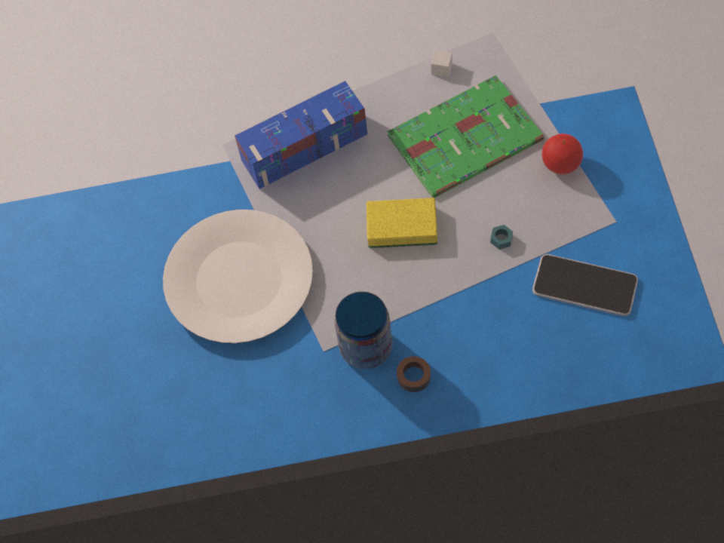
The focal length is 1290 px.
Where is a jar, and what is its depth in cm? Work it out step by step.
Pixel: (363, 329)
Edge pixels: (337, 334), (390, 325)
Size in the image = sqrt((390 - 337)**2 + (334 - 325)**2) = 54 px
True size ~ 7.9 cm
Depth = focal length * true size / size in the image = 1290 * 7.9 / 54 = 188.7 cm
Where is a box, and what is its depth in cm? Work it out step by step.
Pixel: (302, 134)
Edge pixels: (243, 163), (361, 104)
Size in the image = sqrt((361 - 243)**2 + (163 - 104)**2) = 132 px
True size ~ 21.3 cm
Depth = focal length * true size / size in the image = 1290 * 21.3 / 132 = 208.2 cm
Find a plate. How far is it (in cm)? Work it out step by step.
Pixel: (237, 276)
Edge pixels: (164, 276), (311, 276)
Size in the image = 311 - 164 = 147 px
True size ~ 23.3 cm
Depth = focal length * true size / size in the image = 1290 * 23.3 / 147 = 204.5 cm
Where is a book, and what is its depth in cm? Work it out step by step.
Pixel: (464, 136)
Edge pixels: (408, 165), (520, 106)
Size in the image = sqrt((520 - 408)**2 + (165 - 106)**2) = 127 px
True size ~ 21.5 cm
Depth = focal length * true size / size in the image = 1290 * 21.5 / 127 = 218.4 cm
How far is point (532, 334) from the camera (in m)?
1.95
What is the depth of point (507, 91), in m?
2.15
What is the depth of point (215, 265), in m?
2.04
